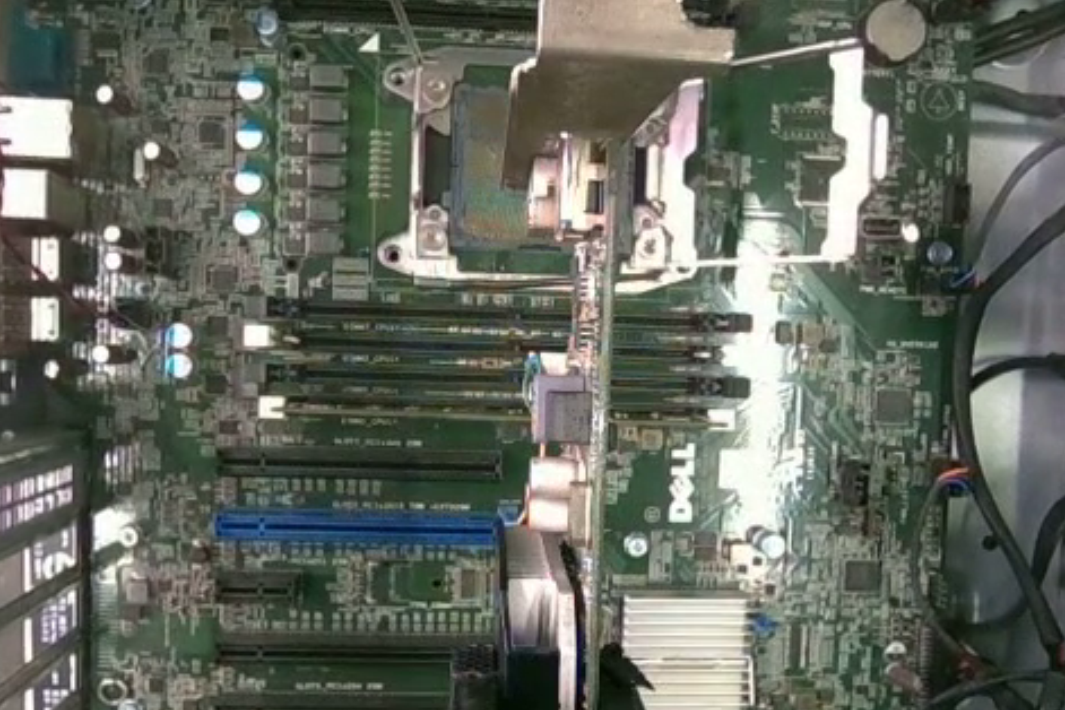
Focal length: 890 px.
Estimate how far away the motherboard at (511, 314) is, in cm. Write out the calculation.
Actual size ≈ 27.8 cm
Opposite edges: (99, 343), (956, 284)
Size in the image = √((956 − 99)² + (343 − 284)²) = 859 px
Distance from the camera = focal length × actual size / size in the image = 890 × 27.8 / 859 = 28.8 cm
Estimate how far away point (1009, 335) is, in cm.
31.4
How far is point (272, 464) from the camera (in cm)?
28.6
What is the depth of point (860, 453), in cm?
29.8
